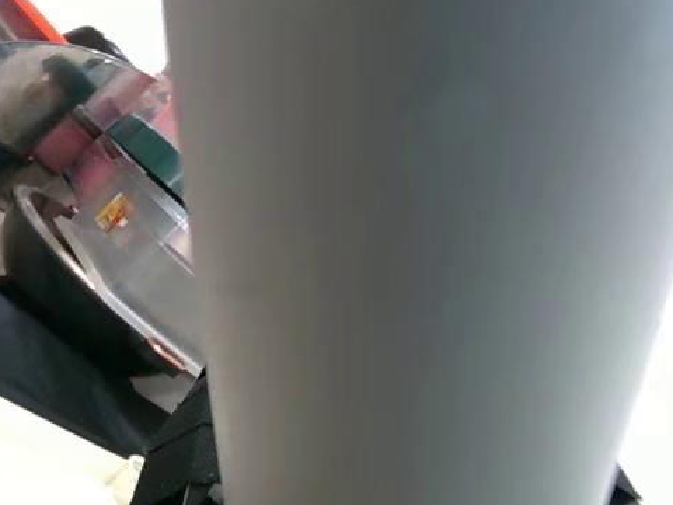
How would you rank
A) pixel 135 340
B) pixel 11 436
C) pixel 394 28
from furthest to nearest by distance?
pixel 135 340 > pixel 11 436 > pixel 394 28

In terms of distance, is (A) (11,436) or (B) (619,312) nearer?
(B) (619,312)

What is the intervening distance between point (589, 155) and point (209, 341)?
3.5 centimetres

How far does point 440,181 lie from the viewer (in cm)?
4.1

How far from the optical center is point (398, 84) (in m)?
0.04

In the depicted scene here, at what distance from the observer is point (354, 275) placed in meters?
0.04

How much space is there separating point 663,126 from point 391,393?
28mm

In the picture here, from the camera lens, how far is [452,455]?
0.05 m

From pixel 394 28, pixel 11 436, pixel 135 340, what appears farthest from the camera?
pixel 135 340

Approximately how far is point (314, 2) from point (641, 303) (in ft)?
0.11

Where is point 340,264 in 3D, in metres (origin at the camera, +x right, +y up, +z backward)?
(0.000, -0.001, -0.043)

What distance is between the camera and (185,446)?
2.78 inches

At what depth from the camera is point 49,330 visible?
27.45 inches

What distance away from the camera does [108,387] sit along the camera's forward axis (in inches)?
28.08

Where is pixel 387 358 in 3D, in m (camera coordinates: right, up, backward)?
(0.004, -0.008, -0.045)

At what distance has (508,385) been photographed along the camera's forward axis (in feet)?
0.15

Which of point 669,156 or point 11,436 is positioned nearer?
point 669,156

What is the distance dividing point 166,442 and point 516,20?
0.207 feet

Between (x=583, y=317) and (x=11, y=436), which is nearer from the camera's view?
(x=583, y=317)

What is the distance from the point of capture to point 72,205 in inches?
35.62

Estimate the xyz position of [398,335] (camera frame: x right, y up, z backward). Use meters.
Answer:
(0.005, -0.006, -0.044)

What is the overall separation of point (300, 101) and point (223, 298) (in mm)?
18
